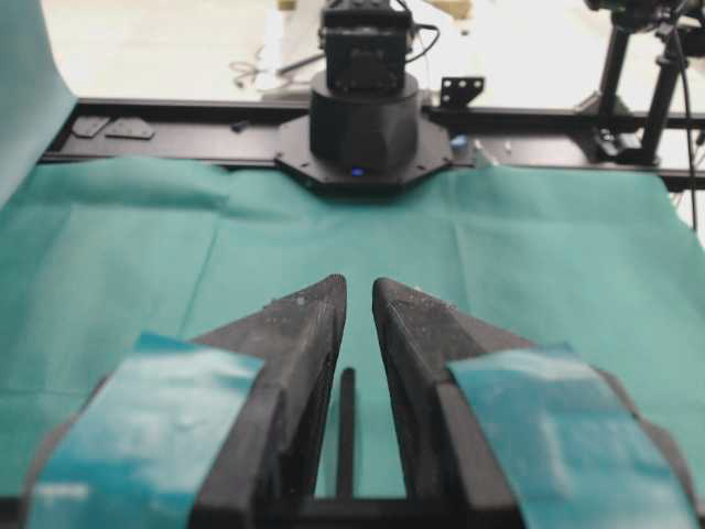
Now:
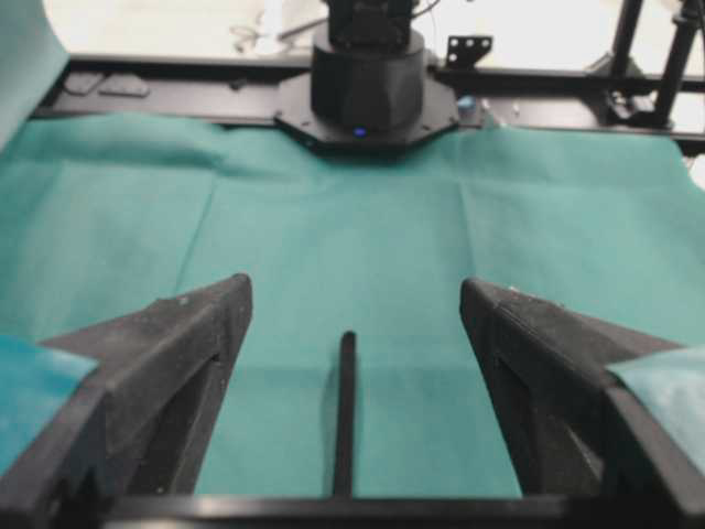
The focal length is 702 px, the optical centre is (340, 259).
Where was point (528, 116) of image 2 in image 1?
[519, 154]
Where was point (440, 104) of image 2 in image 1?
[434, 144]
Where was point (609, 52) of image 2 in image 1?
[597, 91]
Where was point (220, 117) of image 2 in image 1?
[223, 159]
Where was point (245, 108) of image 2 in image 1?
[246, 150]
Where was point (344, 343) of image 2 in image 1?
[344, 379]
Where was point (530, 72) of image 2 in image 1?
[521, 111]
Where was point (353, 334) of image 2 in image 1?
[352, 370]
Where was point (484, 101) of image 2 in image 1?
[476, 141]
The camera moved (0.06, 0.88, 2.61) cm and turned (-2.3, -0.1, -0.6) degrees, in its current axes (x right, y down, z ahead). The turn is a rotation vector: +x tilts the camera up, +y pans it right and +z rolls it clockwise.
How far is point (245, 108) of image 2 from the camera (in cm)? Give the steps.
Same point in image 1: (246, 150)
Lens distortion: small
Without the rotation = (246, 150) rotated by (2.3, 0.1, 0.6) degrees = (248, 120)
Disparity in y = 120 − 108 = 12 px
Pixels from centre = 120 − 259 = -139 px
Depth = (focal length × move down − pixels from centre × move ahead) / disparity = (702 × 0.88 − (-139) × 2.61) / 12 = (617.76 − (-362.79)) / 12 = 980.55 / 12 = 81.7 cm
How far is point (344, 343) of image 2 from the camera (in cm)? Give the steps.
Same point in image 1: (344, 379)
Lens distortion: small
Without the rotation = (344, 379) rotated by (2.3, 0.1, 0.6) degrees = (344, 350)
Disparity in y = 350 − 343 = 7 px, too small to triangulate
Estimated depth ≈ 51.2 cm
